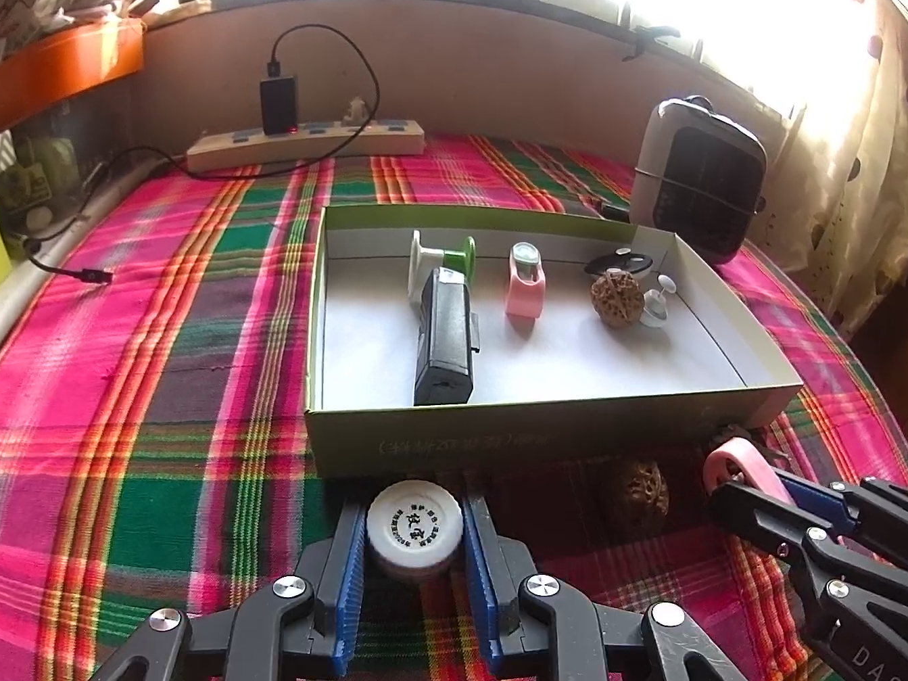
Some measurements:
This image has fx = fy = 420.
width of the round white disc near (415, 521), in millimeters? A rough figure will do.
~25mm.
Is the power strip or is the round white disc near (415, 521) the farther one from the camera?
The power strip.
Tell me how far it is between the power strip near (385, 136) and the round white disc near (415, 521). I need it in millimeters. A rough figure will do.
~400mm.
